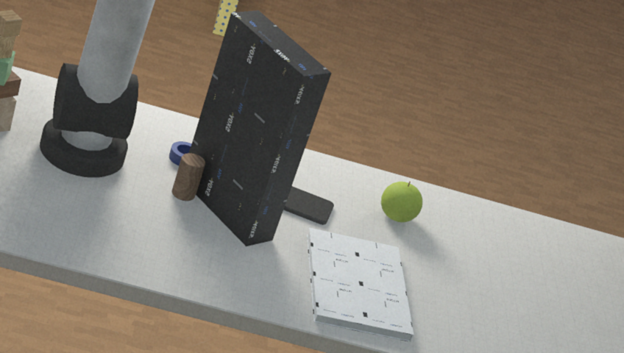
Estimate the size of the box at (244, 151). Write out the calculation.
True span ≈ 32.3 cm
Edge pixels: (221, 221), (284, 32)
Span in the image = sqrt((284 - 221)^2 + (221 - 32)^2) = 199 px
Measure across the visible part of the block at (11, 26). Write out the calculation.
True span ≈ 4.0 cm
Edge pixels: (11, 10), (11, 36)
Span in the image = 36 - 10 = 26 px
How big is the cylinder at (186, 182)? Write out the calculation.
True span ≈ 7.6 cm
Edge pixels: (181, 199), (195, 154)
Span in the image = sqrt((195 - 181)^2 + (199 - 154)^2) = 47 px
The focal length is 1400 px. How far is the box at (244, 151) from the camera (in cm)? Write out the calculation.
Depth = focal length * true span / span in the image = 1400 * 32.3 / 199 = 227.2 cm
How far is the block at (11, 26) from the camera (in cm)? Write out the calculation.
Depth = focal length * true span / span in the image = 1400 * 4.0 / 26 = 215.4 cm
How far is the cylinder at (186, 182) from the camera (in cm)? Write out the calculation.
Depth = focal length * true span / span in the image = 1400 * 7.6 / 47 = 226.4 cm
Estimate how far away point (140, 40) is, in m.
2.10
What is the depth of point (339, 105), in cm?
427.3
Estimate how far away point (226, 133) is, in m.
2.17
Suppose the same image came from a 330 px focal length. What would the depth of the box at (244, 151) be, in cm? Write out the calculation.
Depth = focal length * true span / span in the image = 330 * 32.3 / 199 = 53.6 cm
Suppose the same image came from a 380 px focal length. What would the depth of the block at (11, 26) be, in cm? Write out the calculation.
Depth = focal length * true span / span in the image = 380 * 4.0 / 26 = 58.5 cm
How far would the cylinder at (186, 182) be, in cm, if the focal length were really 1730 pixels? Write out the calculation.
Depth = focal length * true span / span in the image = 1730 * 7.6 / 47 = 279.7 cm
